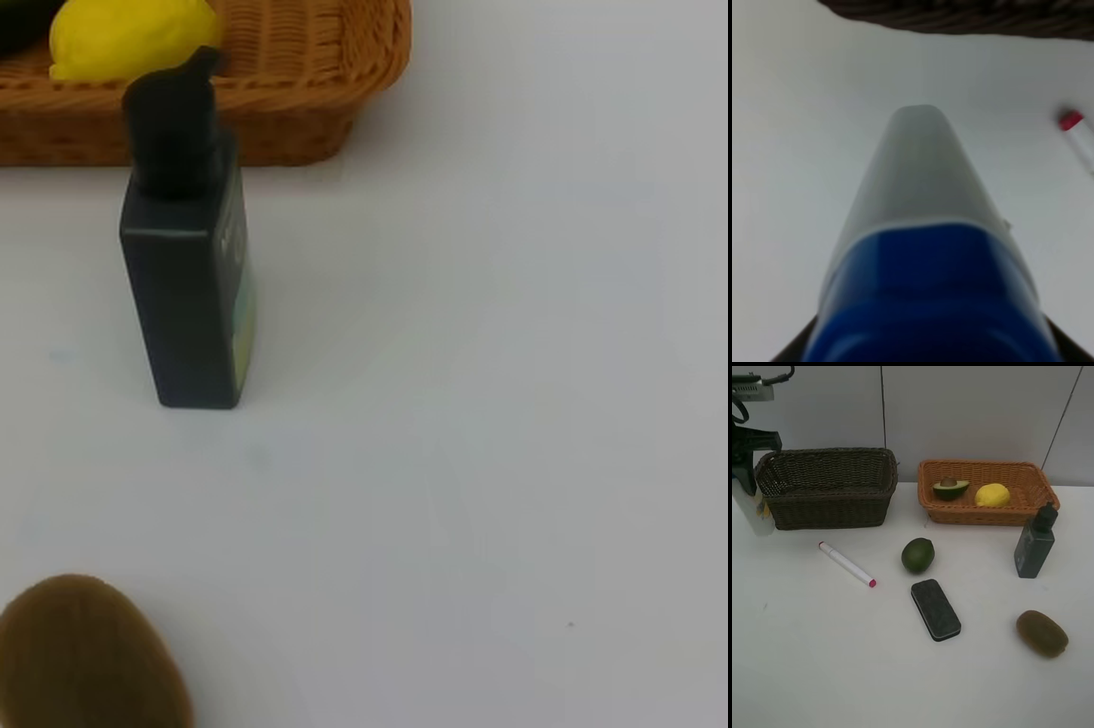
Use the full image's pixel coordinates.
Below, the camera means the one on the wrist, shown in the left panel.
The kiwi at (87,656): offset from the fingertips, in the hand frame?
66 mm left / 170 mm down / 186 mm forward
